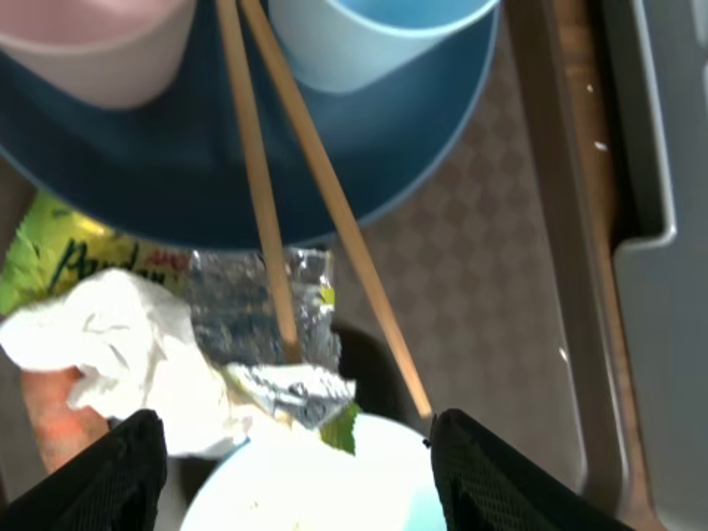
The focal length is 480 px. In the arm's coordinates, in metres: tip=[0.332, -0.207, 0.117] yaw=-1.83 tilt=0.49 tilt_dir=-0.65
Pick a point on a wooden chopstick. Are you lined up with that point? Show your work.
Wooden chopstick: at (283, 80)
Spot straight below the gripper: (257, 374)
Error right in the image ≈ 0.011 m
Error up in the image ≈ 0.101 m
Image right, in the arm's axes = (cos(yaw), sin(yaw)) = (cos(-1.83), sin(-1.83)) = (-0.256, -0.967)
Image up, in the arm's axes = (-sin(yaw), cos(yaw)) = (0.967, -0.256)
Move = error right * image right + error up * image up = 0.011 * (-0.256, -0.967) + 0.101 * (0.967, -0.256) = (0.095, -0.036) m
New position = tip + move = (0.332, -0.207) + (0.095, -0.036) = (0.427, -0.243) m
Length of the move = sqrt(0.095^2 + (-0.036)^2) = 0.102 m
Lined up (within 0.02 m)? 0.102 >= 0.02, so no
